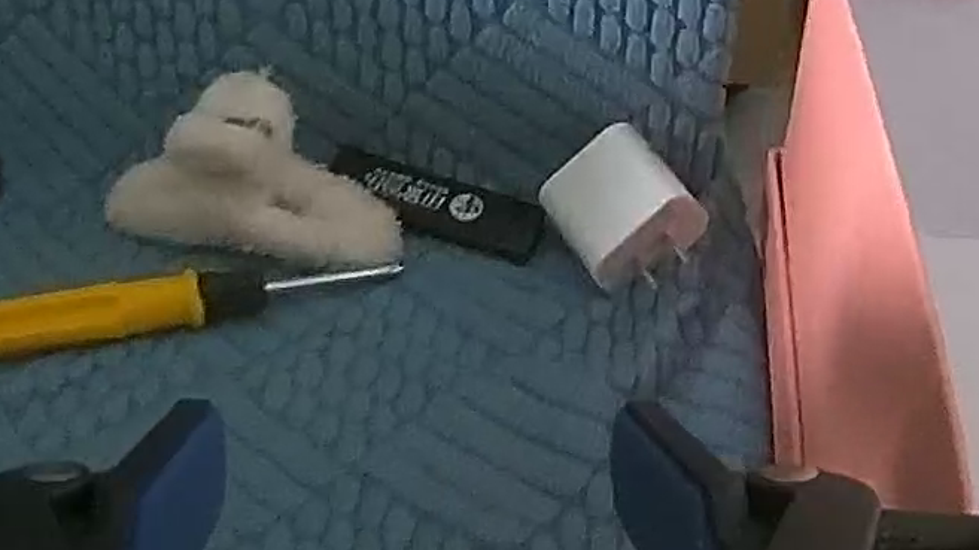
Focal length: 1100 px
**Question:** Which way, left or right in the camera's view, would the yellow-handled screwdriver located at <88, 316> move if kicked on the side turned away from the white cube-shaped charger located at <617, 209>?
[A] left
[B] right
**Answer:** [B] right

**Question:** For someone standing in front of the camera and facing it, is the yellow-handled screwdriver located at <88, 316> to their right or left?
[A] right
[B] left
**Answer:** [A] right

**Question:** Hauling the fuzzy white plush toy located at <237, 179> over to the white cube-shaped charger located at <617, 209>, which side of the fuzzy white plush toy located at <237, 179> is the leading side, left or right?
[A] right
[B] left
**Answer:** [A] right

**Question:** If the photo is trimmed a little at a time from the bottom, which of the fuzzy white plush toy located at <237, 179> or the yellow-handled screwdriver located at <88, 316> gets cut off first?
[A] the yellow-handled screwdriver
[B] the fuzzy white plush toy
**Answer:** [A] the yellow-handled screwdriver

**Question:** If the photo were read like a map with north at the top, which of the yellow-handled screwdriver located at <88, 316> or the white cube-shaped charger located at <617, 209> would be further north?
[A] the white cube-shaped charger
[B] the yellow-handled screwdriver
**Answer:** [A] the white cube-shaped charger

